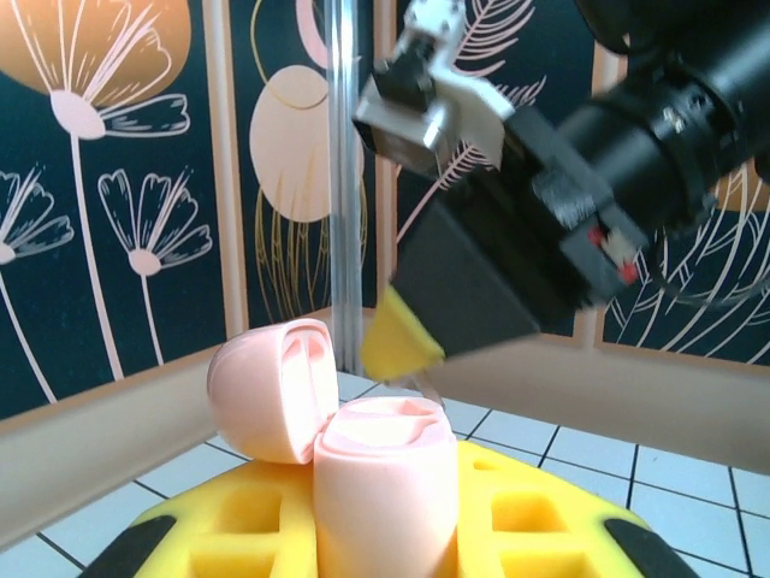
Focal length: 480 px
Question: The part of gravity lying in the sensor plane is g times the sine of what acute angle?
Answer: 78 deg.

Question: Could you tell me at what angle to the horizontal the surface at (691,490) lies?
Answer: 0 deg.

